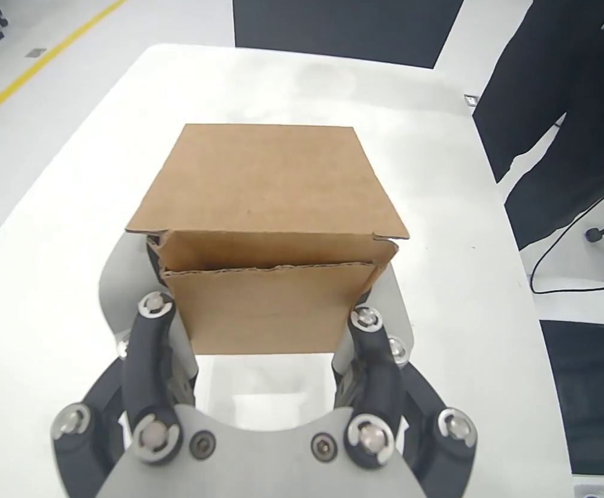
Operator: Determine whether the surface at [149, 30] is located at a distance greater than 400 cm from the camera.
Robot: no
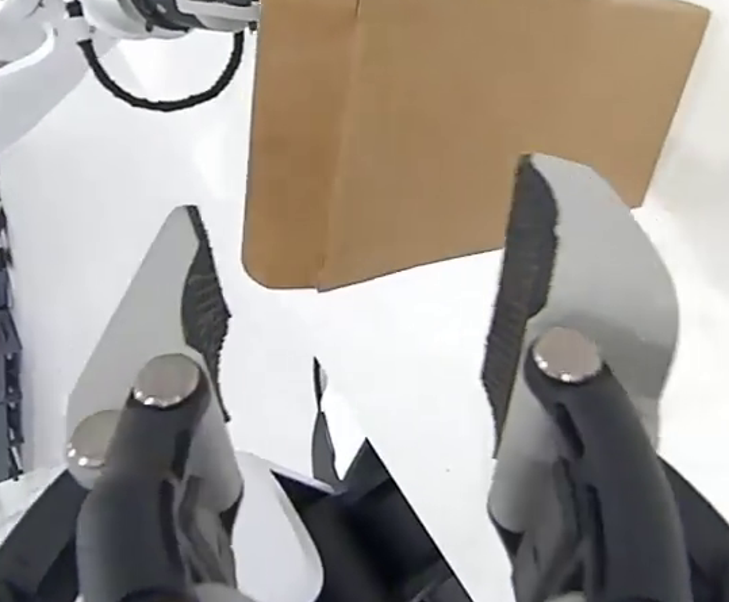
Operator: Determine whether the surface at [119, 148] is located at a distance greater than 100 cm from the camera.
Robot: yes
